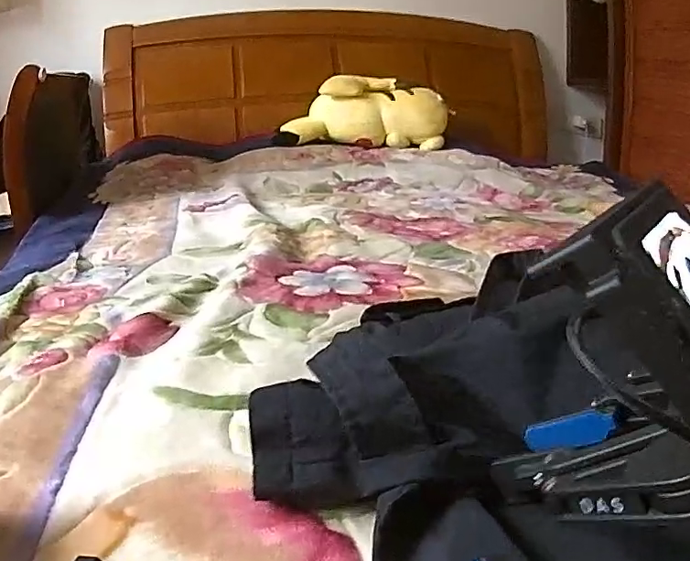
Q1. Next: the spot at column 355, row 187 or the spot at column 48, row 193, which is closer to the camera?
A1. the spot at column 48, row 193

Q2. Report the depth value at the spot at column 285, row 42.
A2. 1.66 meters

Q3. Tell me the distance from the viewpoint to the spot at column 598, row 474.
A3. 0.22 meters

Q4. i need the depth for the spot at column 401, row 282
A4. 0.62 meters

Q5. Check: the spot at column 624, row 113 nearer than 0.81 meters to camera?
A5. no

Q6. Work out how far the spot at column 409, row 51 is from the camera's viewpoint.
A6. 1.73 meters

Q7. Determine the distance from the spot at column 355, row 187 to the spot at column 285, row 42.
A7. 0.71 meters

